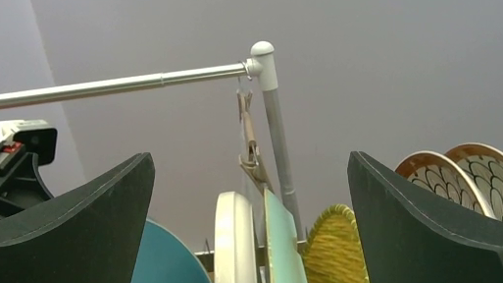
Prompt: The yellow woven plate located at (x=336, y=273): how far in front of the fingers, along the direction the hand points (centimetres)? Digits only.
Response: 3.0

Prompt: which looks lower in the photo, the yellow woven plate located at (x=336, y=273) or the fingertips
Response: the yellow woven plate located at (x=336, y=273)

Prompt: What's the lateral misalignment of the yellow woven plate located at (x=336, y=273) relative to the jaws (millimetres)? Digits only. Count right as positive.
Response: +72

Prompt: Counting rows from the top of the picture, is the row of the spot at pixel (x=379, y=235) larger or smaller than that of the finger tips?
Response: larger

